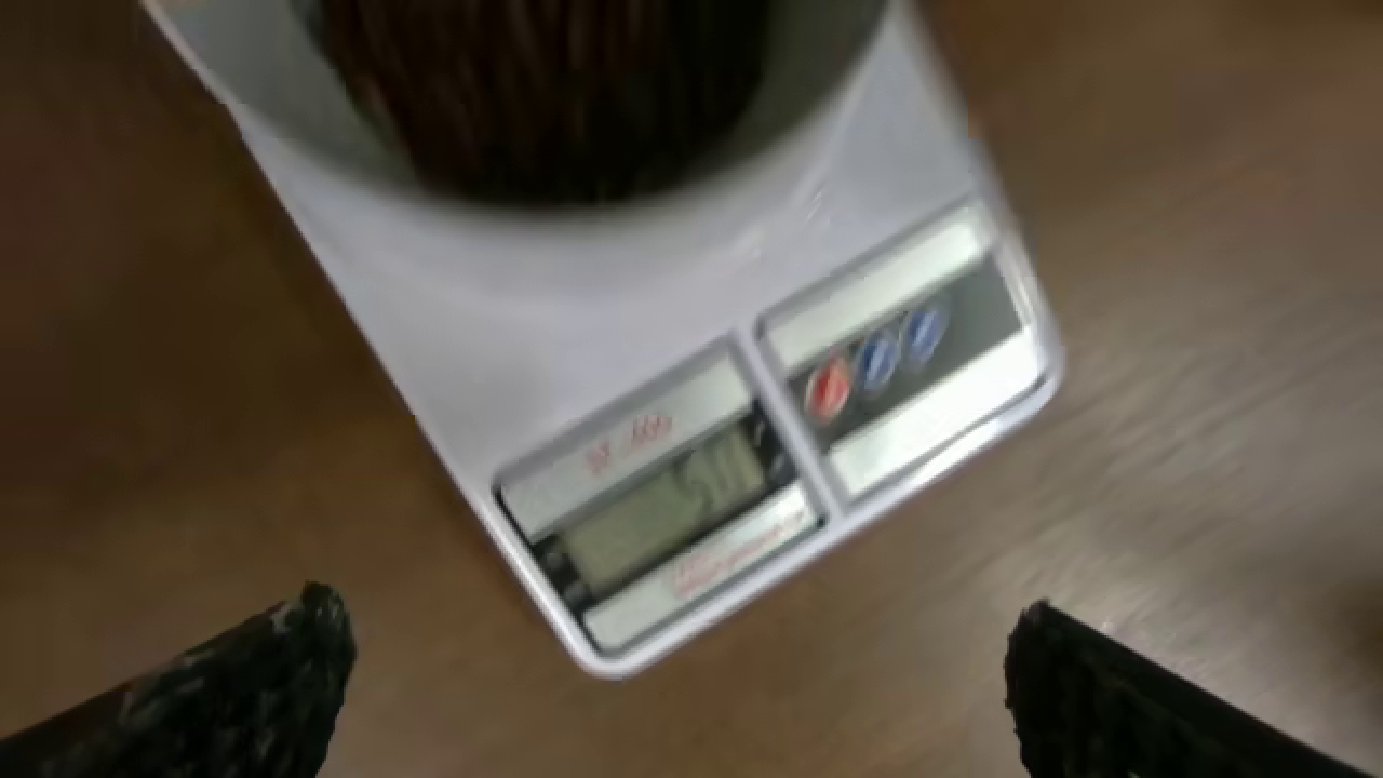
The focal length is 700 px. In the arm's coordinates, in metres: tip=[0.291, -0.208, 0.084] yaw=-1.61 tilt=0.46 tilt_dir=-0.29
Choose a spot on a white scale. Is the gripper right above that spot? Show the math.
White scale: pixel (699, 368)
Where the gripper would land: (648, 524)
Error right in the image ≈ 0.012 m
Error up in the image ≈ 0.037 m
Image right, in the arm's axes = (cos(yaw), sin(yaw)) = (cos(-1.61), sin(-1.61)) = (-0.039, -0.999)
Image up, in the arm's axes = (-sin(yaw), cos(yaw)) = (0.999, -0.039)
Move = error right × image right + error up × image up = 0.012 × (-0.039, -0.999) + 0.037 × (0.999, -0.039) = (0.036, -0.013) m
Goal = tip + move = (0.291, -0.208) + (0.036, -0.013) = (0.327, -0.221) m
Distance to move = √(0.036² + (-0.013)²) = 0.038 m
Lined up (within 0.02 m)? 0.038 ≥ 0.02, so no
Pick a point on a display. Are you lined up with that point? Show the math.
Display: pixel (683, 498)
Where the gripper would land: (648, 524)
Error right in the image ≈ 0.008 m
Error up in the image ≈ 0.005 m
Image right, in the arm's axes = (cos(yaw), sin(yaw)) = (cos(-1.61), sin(-1.61)) = (-0.039, -0.999)
Image up, in the arm's axes = (-sin(yaw), cos(yaw)) = (0.999, -0.039)
Move = error right × image right + error up × image up = 0.008 × (-0.039, -0.999) + 0.005 × (0.999, -0.039) = (0.005, -0.008) m
Goal = tip + move = (0.291, -0.208) + (0.005, -0.008) = (0.296, -0.216) m
Distance to move = √(0.005² + (-0.008)²) = 0.009 m
Lined up (within 0.02 m)? 0.009 < 0.02, so yes
